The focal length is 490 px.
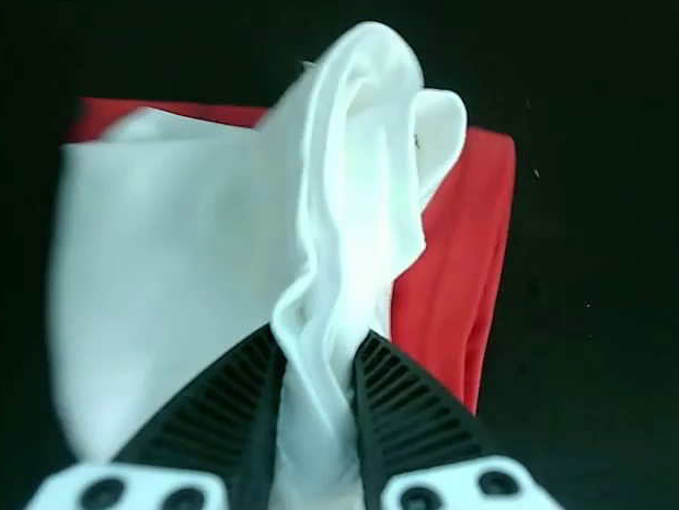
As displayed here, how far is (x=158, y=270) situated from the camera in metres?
0.19

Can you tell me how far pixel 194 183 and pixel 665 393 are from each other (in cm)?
24.0

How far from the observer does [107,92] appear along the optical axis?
22.9 centimetres

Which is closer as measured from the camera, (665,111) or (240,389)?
(240,389)

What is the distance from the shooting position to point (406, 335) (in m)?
0.21

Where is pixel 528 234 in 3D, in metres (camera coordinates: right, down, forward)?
(0.093, -0.010, 0.241)

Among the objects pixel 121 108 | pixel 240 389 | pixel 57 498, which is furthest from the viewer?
pixel 121 108

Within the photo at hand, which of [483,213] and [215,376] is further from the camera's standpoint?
[483,213]

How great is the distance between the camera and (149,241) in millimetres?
195

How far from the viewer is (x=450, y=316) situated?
0.718 feet

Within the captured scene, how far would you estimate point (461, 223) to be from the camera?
227 millimetres

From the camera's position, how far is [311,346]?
0.12 meters

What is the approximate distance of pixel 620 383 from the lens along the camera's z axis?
9.29 inches

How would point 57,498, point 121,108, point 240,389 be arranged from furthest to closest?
point 121,108 > point 240,389 > point 57,498

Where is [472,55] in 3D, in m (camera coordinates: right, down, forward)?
(0.068, -0.102, 0.254)

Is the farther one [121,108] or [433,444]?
[121,108]

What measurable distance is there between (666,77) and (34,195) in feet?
1.05

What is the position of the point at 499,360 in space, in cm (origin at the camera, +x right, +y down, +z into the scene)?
(7.6, 5.0, 23.1)

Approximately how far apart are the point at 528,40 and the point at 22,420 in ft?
0.97

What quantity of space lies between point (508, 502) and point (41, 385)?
7.84 inches

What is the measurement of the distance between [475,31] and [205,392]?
233 mm

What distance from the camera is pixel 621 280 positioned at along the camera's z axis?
0.800ft
